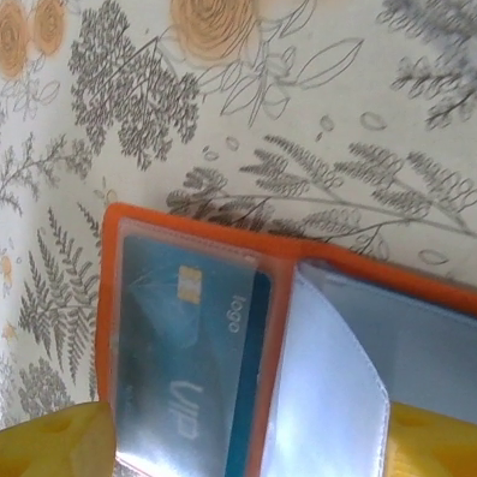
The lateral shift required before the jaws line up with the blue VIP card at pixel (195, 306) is 11mm to the left.
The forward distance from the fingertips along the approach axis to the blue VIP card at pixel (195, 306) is 53mm.
